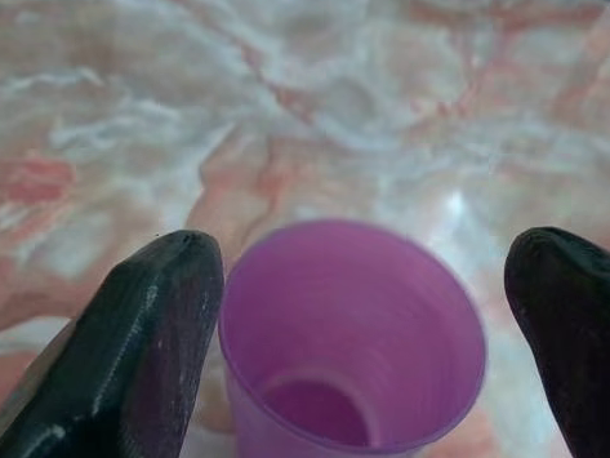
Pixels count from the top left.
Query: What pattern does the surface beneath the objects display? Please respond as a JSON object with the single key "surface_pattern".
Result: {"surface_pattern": "marbled"}
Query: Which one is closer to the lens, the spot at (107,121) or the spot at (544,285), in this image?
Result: spot at (544,285)
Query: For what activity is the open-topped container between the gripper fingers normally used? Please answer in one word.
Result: Drinking
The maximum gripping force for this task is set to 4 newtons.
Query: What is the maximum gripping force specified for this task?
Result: The maximum gripping force is 4 newtons.
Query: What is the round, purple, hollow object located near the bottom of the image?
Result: A purple cup
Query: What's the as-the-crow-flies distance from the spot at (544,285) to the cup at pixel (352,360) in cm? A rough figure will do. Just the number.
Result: 13
